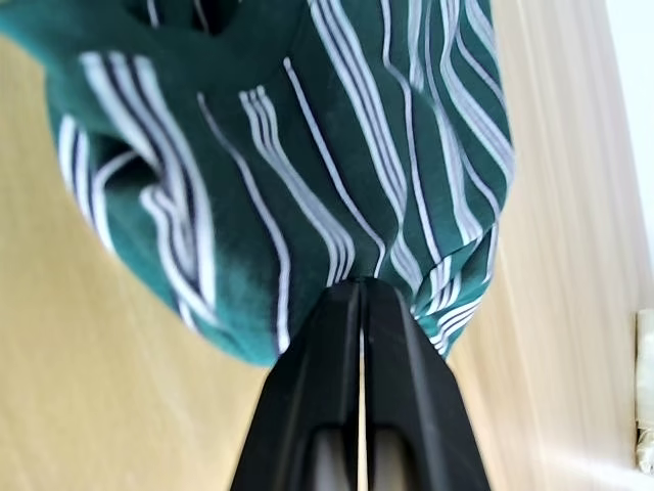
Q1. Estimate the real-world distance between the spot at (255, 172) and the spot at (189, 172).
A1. 0.8 inches

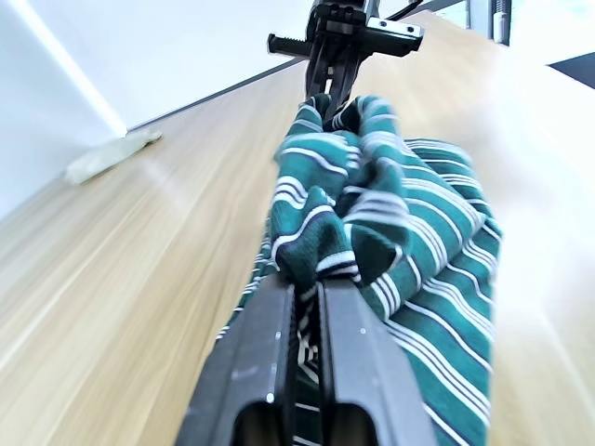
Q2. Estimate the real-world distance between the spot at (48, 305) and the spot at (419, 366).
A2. 14.8 inches

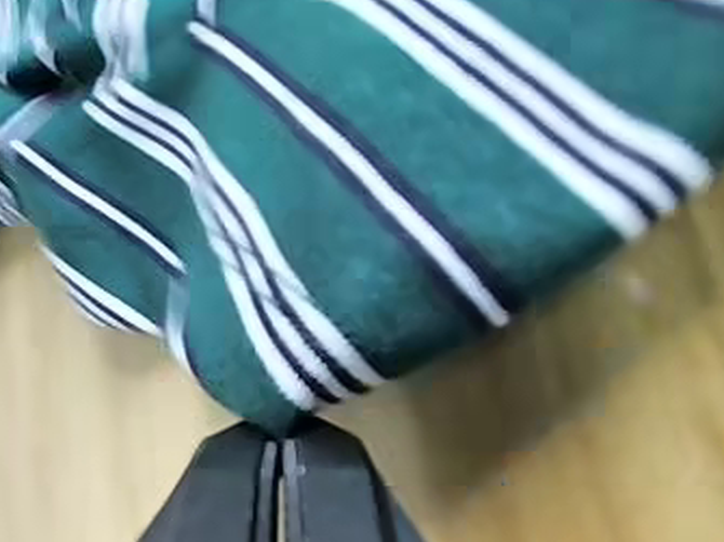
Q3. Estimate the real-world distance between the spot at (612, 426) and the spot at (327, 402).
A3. 1.6 inches

